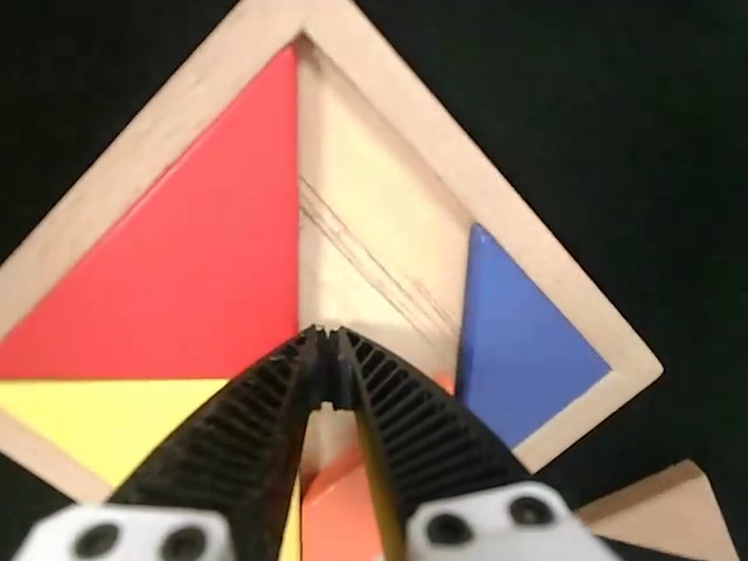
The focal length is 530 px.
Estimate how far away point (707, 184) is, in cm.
12.2
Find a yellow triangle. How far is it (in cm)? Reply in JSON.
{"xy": [106, 414], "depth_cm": 12.4}
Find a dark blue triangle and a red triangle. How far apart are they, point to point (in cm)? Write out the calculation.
Dark blue triangle: at (520, 339), depth ≈ 12.6 cm
Red triangle: at (177, 258), depth ≈ 11.6 cm
Difference in the image plane ≈ 8.0 cm
Depth difference = 12.6 − 11.6 = 1.0 cm
Distance = √(difference in the image plane² + depth difference²) = √(8.0² + 1.0²) = 8.1 cm
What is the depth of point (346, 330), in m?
0.125
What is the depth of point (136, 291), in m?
0.118
